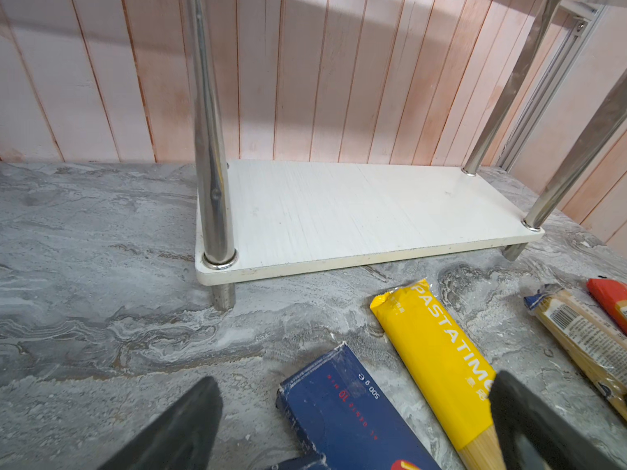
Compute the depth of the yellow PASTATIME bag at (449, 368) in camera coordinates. Approx. 27.2 centimeters
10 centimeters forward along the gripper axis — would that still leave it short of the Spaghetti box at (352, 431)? No
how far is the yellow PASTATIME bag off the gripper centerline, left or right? Right by 9.6 centimeters
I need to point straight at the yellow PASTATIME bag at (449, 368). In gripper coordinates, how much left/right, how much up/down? Right by 9.6 centimeters; down by 14.7 centimeters
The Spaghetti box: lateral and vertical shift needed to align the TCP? Right by 0.1 centimeters; down by 12.7 centimeters
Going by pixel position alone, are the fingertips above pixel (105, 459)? Yes
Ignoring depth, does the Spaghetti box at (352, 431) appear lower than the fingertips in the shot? Yes
